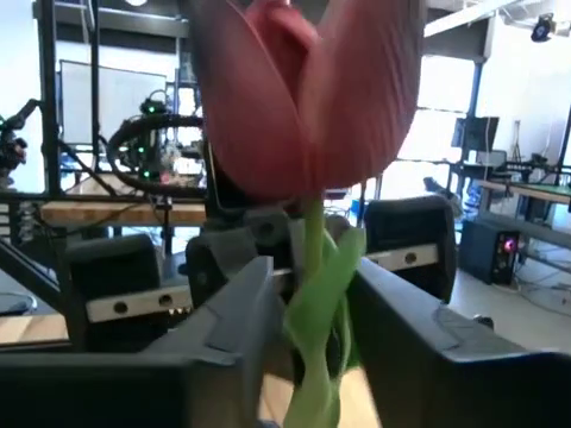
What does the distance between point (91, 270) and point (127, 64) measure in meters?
5.128

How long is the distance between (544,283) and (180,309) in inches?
151.33

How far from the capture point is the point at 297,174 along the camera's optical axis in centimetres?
9.8

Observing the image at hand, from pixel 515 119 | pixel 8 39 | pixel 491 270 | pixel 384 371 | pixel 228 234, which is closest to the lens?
pixel 384 371

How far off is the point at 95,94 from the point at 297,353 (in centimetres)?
247.8

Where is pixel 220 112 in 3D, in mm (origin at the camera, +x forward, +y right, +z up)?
(98, -17, 26)

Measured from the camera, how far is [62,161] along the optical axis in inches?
61.24

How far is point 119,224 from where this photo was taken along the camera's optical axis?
1.421 meters

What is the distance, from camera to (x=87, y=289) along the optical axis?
169 mm

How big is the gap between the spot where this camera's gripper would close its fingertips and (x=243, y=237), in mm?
64

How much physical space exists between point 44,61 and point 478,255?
340.7 centimetres

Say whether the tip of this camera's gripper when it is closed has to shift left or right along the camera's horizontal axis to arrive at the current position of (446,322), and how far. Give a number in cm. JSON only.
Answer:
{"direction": "right", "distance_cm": 1.9}

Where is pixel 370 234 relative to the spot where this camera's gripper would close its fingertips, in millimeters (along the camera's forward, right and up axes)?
(85, 34, 7)

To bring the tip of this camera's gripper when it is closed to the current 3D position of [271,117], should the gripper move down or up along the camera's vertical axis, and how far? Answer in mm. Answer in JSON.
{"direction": "up", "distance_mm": 41}

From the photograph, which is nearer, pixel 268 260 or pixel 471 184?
pixel 268 260

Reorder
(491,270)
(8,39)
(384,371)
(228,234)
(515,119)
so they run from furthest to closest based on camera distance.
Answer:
(515,119)
(8,39)
(491,270)
(228,234)
(384,371)

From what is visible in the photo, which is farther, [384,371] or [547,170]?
[547,170]

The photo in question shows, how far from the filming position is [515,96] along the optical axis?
14.372 feet

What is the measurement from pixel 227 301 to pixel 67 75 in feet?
13.876

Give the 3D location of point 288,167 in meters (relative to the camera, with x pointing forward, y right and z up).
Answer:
(0.098, 0.001, 0.012)

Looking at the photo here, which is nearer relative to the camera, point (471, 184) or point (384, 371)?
point (384, 371)

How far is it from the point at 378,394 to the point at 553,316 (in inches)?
132.64

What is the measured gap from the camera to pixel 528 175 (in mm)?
3625

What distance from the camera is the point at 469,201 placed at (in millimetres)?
4040

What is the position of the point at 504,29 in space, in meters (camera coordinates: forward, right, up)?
(4.555, 2.613, 2.203)

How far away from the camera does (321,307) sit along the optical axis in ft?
0.326

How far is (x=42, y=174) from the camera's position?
1.503 m
